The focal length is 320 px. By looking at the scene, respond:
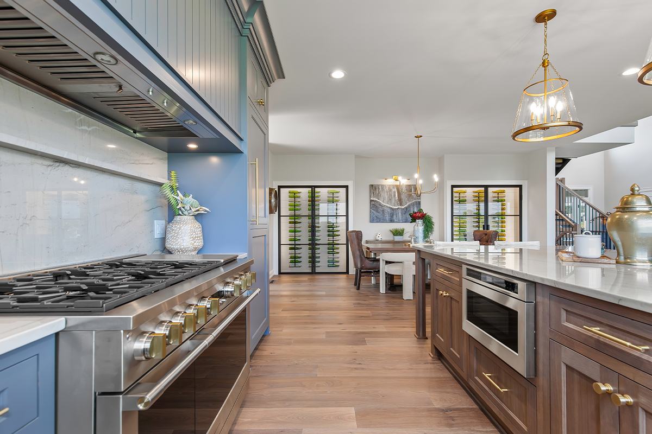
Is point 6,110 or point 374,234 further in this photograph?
point 374,234

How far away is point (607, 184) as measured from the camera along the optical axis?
8195mm

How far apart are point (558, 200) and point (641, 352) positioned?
22.4 ft

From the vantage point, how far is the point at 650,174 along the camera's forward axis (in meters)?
7.10

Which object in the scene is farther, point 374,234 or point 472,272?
point 374,234

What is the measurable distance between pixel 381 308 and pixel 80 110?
360 cm

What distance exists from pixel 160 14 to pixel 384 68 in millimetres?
2291

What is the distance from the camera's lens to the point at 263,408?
6.10ft

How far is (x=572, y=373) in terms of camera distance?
3.60 feet

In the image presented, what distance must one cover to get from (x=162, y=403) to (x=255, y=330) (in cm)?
174

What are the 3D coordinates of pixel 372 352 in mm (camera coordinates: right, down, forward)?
(385, 1128, 2658)

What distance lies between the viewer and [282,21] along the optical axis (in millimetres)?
2332

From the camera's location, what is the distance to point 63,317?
0.69m

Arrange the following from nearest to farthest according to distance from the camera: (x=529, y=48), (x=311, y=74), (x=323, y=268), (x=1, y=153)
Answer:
(x=1, y=153) < (x=529, y=48) < (x=311, y=74) < (x=323, y=268)

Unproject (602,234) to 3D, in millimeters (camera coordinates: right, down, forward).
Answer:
(5710, 354, 6629)

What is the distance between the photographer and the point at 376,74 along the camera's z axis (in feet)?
10.3

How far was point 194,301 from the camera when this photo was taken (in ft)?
3.67

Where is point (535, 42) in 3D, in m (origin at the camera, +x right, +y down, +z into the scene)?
(1.68, -1.40, 2.57)

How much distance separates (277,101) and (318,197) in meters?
3.33

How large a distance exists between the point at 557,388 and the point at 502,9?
2311mm

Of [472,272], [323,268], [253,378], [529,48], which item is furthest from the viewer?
[323,268]

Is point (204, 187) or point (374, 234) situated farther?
point (374, 234)

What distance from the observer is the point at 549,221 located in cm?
611
